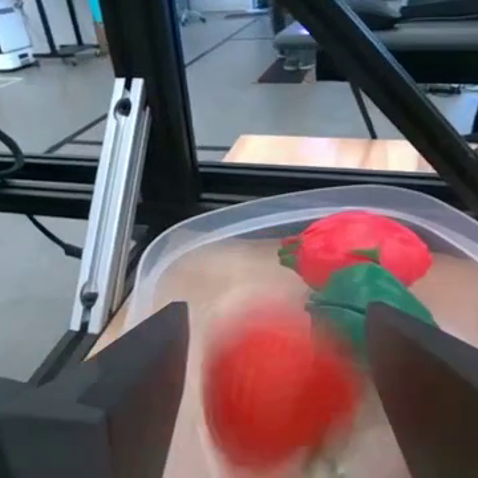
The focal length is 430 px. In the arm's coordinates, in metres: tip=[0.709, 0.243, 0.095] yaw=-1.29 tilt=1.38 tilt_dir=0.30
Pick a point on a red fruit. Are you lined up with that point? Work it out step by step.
Red fruit: at (282, 384)
Going straight down, the gripper lands at: (288, 429)
Gap right in the picture ≈ -0.001 m
Gap up in the picture ≈ 0.010 m
Picture right, in the arm's axes = (cos(yaw), sin(yaw)) = (cos(-1.29), sin(-1.29)) = (0.277, -0.961)
Picture up, in the arm's axes = (-sin(yaw), cos(yaw)) = (0.961, 0.277)
Move = gap right × picture right + gap up × picture up = -0.001 × (0.277, -0.961) + 0.010 × (0.961, 0.277) = (0.009, 0.004) m
New position = tip + move = (0.709, 0.243) + (0.009, 0.004) = (0.718, 0.247) m
Length of the move = √(0.009² + 0.004²) = 0.010 m
Lined up (within 0.02 m)? 0.010 < 0.02, so yes
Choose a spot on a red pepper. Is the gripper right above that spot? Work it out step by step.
Red pepper: at (353, 238)
Going straight down, the gripper lands at: (288, 429)
Gap right in the picture ≈ 0.040 m
Gap up in the picture ≈ 0.093 m
Picture right, in the arm's axes = (cos(yaw), sin(yaw)) = (cos(-1.29), sin(-1.29)) = (0.277, -0.961)
Picture up, in the arm's axes = (-sin(yaw), cos(yaw)) = (0.961, 0.277)
Move = gap right × picture right + gap up × picture up = 0.040 × (0.277, -0.961) + 0.093 × (0.961, 0.277) = (0.100, -0.013) m
New position = tip + move = (0.709, 0.243) + (0.100, -0.013) = (0.809, 0.230) m
Length of the move = √(0.100² + (-0.013)²) = 0.101 m
Lined up (within 0.02 m)? 0.101 ≥ 0.02, so no
